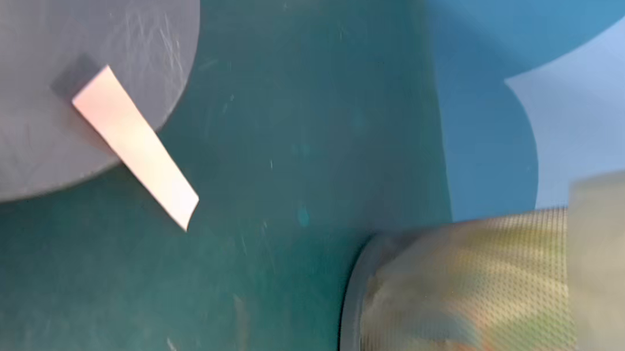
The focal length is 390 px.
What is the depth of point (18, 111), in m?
0.129
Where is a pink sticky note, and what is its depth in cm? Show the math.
Location: (134, 147)
Edges: (88, 83), (195, 205)
Apparent size = √((195 − 88)² + (205 − 83)²) = 162 px
Physical size ≈ 6.9 cm
Depth = focal length × physical size ÷ apparent size = 390 × 6.9 ÷ 162 = 16.6 cm
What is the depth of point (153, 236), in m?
0.173
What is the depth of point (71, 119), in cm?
14.1
